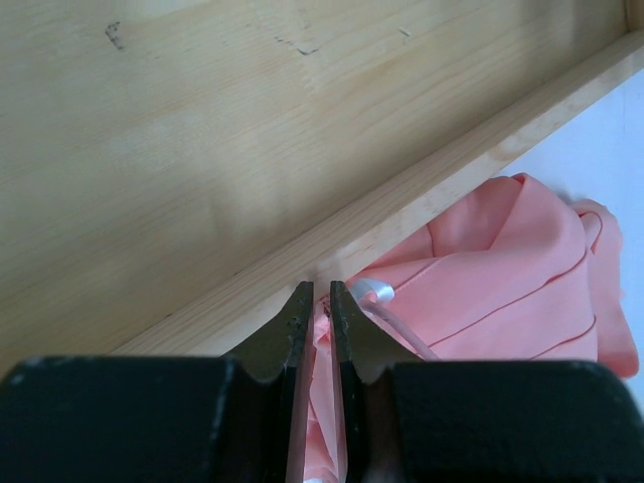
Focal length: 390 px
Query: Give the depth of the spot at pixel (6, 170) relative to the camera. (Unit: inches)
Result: 5.9
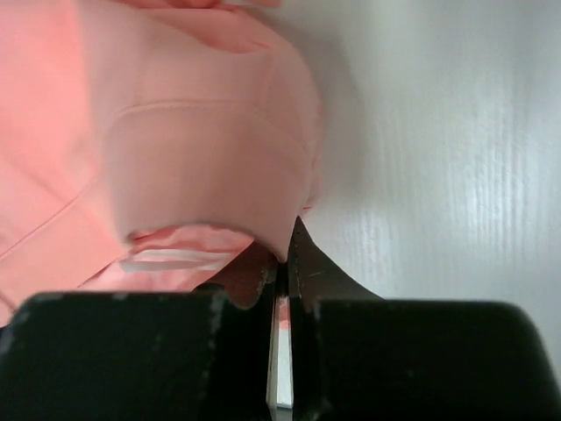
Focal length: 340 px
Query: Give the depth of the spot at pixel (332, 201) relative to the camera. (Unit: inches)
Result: 7.7
